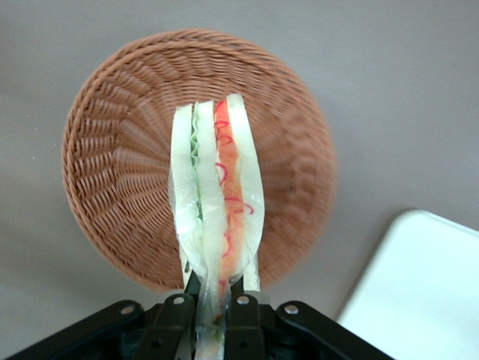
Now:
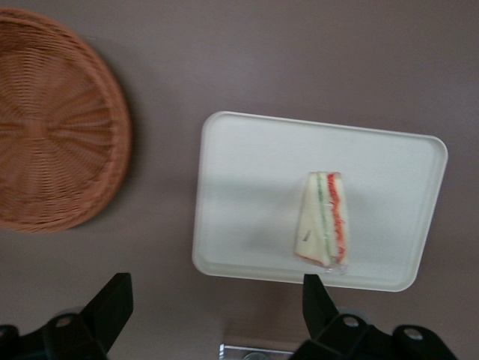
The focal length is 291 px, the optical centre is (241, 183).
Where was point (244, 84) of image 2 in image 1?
[460, 185]
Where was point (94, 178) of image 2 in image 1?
hidden
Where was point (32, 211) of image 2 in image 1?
[166, 265]
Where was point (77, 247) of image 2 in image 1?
hidden
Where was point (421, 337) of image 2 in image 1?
on the gripper
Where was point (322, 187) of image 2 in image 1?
out of view
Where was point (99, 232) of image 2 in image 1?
hidden
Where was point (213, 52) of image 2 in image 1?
[440, 140]
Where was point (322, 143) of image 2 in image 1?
out of view
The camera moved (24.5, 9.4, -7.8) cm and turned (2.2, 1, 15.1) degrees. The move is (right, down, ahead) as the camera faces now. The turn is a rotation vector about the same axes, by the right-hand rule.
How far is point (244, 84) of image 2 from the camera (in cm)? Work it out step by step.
Match in image 1: (460, 185)
Lens distortion: small
Corrected for the turn = (460, 185) rotated by (-2.2, -1, -15.1) degrees = (446, 140)
Shift in x = 446 - 244 = 202 px
Pixels from centre = 446 - 241 = 205 px
Depth = (focal length × move right - pixels from centre × move ahead) / shift = (291 × 24.5 - 205 × (-7.8)) / 202 = (7129.5 - (-1599)) / 202 = 8728.5 / 202 = 43.2 cm
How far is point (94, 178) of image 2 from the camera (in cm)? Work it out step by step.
Match in image 1: hidden, so can't triangulate
Depth by eye ≈ 43.7 cm
